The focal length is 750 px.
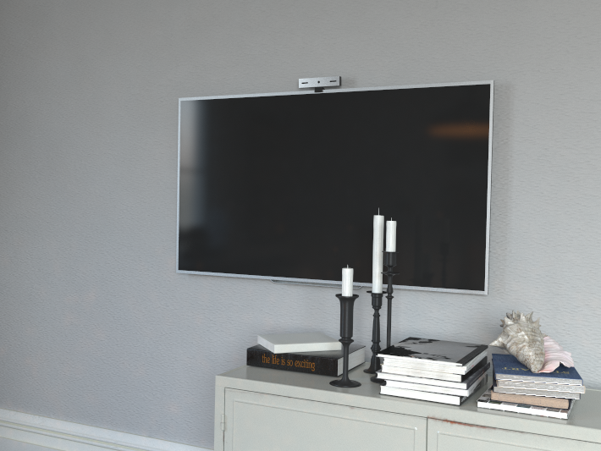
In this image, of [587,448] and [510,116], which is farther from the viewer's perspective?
[510,116]

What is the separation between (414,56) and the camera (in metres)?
2.27

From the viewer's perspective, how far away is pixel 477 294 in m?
2.21

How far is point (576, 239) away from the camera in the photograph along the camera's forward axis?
6.87ft

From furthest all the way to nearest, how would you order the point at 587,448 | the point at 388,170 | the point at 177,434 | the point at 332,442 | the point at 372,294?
the point at 177,434 → the point at 388,170 → the point at 372,294 → the point at 332,442 → the point at 587,448

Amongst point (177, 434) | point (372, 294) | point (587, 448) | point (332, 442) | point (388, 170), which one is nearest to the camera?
point (587, 448)

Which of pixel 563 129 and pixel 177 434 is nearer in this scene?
pixel 563 129

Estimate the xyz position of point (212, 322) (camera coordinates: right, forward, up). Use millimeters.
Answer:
(-307, 2591, -338)

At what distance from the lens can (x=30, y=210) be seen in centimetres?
293

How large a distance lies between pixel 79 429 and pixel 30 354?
1.23 feet

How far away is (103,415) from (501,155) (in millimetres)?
1724

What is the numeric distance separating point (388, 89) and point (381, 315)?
2.26ft

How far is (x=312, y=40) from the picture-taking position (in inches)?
94.9

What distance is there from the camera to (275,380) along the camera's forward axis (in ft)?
6.42

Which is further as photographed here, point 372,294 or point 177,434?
point 177,434

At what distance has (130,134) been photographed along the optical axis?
272 centimetres

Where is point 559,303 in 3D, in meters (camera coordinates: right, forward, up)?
(0.72, 2.12, -0.22)

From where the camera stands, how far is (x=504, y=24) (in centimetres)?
216

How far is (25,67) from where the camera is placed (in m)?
2.93

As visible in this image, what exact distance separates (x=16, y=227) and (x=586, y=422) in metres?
2.24

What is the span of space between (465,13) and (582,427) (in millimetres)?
1210

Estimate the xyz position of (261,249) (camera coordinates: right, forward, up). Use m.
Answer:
(-0.13, 2.46, -0.08)

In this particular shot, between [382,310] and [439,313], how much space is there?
0.18 meters
